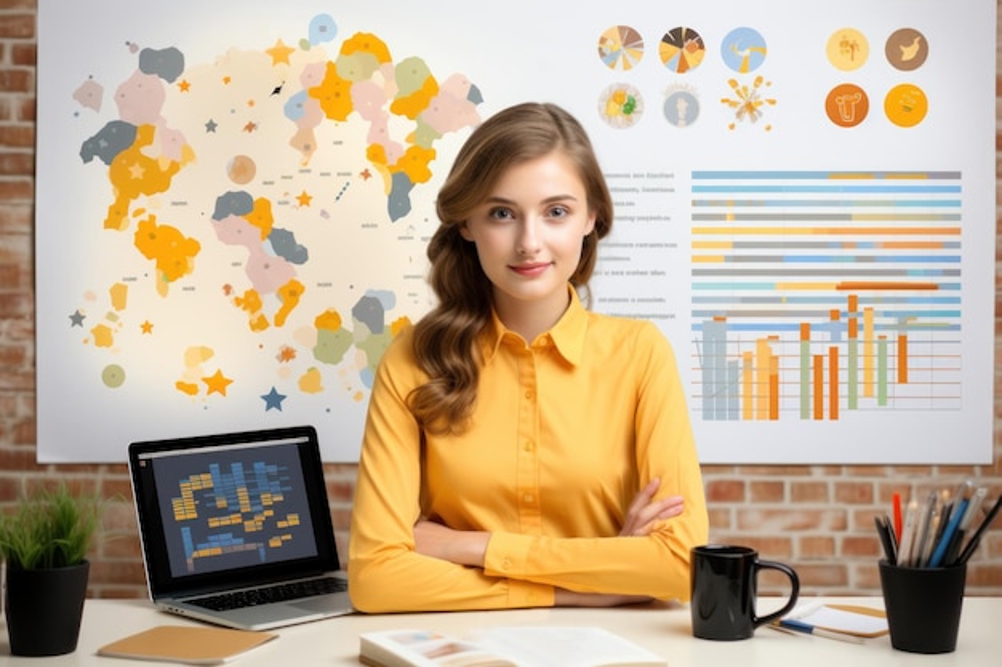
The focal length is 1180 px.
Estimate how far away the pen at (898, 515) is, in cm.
156.8
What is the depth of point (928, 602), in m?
1.50
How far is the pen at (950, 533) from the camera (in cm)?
149.8
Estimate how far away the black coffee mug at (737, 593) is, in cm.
156.3
